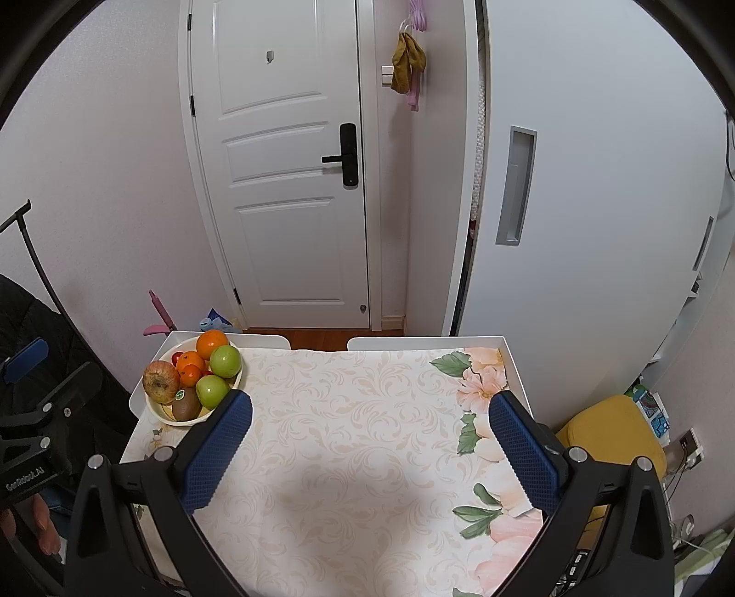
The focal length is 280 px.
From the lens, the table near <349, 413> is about 386 mm away.
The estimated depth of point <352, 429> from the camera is 366 mm.
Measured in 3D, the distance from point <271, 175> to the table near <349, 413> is 1075 mm.
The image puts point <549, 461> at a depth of 62 mm.
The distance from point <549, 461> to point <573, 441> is 810 mm.
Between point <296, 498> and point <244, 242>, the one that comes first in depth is point <296, 498>.
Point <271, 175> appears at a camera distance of 1059 mm.
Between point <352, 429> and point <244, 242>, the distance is 1190 mm.
